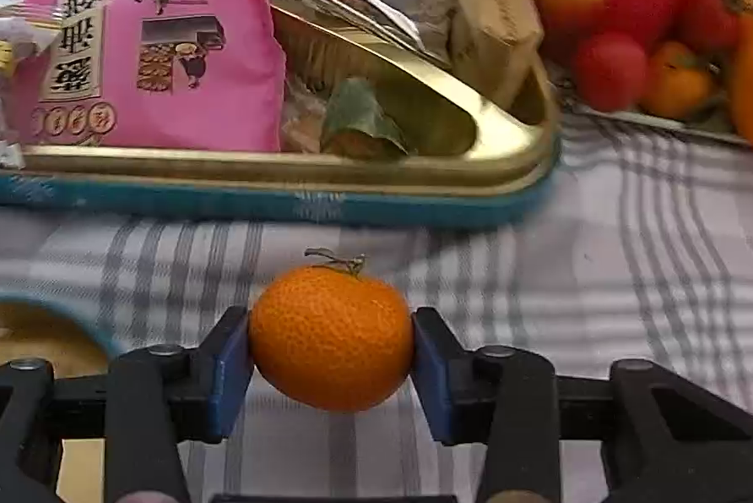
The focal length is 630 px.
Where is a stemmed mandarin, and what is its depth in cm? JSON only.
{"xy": [329, 339], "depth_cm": 12.7}
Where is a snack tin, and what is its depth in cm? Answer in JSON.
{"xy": [193, 177], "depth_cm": 20.0}
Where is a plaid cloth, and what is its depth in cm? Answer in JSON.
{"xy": [709, 283], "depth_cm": 22.2}
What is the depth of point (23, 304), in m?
0.156
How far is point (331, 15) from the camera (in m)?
0.230
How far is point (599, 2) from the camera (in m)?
0.243
